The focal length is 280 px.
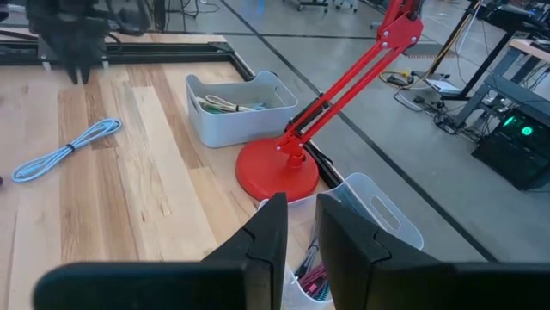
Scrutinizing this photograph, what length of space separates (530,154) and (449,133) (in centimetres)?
66.9

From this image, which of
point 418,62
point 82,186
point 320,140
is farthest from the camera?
point 418,62

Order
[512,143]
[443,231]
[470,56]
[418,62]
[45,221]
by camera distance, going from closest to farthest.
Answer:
[45,221], [443,231], [512,143], [470,56], [418,62]

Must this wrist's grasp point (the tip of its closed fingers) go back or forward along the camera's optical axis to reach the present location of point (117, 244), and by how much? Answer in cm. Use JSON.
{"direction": "forward", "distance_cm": 24.6}

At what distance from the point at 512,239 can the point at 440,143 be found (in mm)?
1015

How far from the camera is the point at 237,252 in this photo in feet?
0.20

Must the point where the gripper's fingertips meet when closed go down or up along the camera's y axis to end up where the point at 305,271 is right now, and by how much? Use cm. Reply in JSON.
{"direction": "down", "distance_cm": 13.1}

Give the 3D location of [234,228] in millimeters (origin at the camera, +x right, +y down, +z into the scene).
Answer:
(-60, 105, 413)

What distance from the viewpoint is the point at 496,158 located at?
2531 mm

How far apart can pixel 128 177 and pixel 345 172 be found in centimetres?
178.1

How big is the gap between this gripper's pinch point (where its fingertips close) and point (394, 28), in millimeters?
332

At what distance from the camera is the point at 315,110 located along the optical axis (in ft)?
1.39

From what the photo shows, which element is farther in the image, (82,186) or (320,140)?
(320,140)

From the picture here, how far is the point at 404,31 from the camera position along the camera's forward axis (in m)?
0.35

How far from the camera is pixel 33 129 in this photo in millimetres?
462

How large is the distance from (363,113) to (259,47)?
4.837 feet

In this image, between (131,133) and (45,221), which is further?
(131,133)

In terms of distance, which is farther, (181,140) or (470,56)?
(470,56)

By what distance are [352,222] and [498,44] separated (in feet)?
12.65

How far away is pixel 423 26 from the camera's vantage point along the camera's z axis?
0.35 m

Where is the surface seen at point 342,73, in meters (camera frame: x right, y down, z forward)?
(0.807, -0.998, 3.374)

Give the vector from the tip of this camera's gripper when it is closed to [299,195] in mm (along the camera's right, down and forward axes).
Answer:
(29, 44, 352)

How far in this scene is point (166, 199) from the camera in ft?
1.39

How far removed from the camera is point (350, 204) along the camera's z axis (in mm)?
465

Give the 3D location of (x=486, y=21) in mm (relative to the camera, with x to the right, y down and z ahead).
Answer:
(2240, -1426, 2959)

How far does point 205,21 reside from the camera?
348.6 cm

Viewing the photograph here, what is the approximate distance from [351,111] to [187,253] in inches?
100.94
